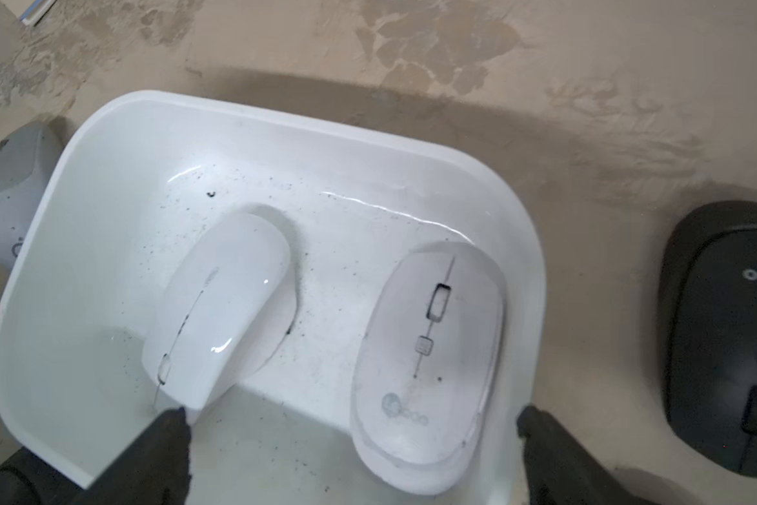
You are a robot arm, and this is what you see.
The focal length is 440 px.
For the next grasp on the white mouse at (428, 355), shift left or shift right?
right
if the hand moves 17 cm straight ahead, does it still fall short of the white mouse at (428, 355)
no
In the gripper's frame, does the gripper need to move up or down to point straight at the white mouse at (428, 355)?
down
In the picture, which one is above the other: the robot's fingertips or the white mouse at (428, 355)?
the white mouse at (428, 355)
